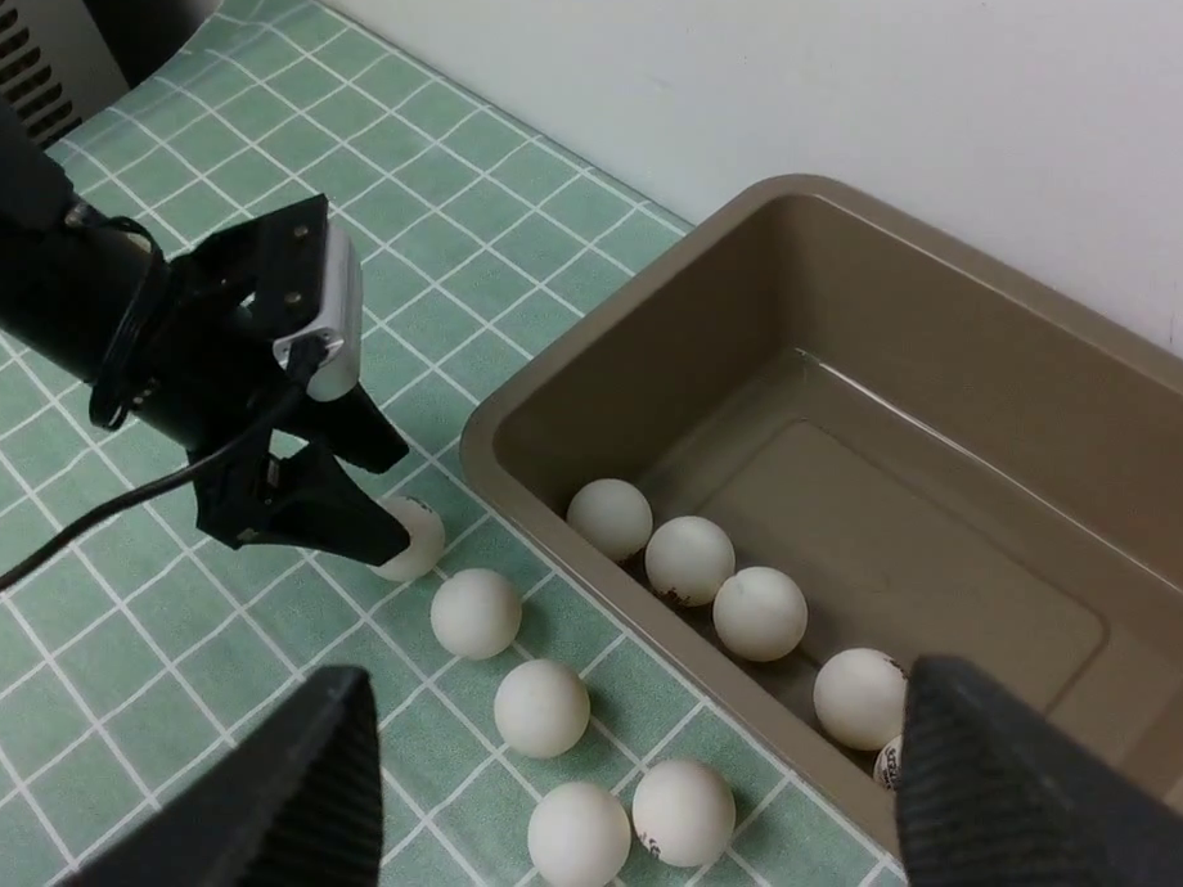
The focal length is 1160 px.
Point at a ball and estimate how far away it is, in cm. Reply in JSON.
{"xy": [758, 599], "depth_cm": 50.4}
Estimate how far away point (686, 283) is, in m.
0.555
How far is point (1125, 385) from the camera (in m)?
0.475
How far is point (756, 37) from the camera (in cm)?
53.8
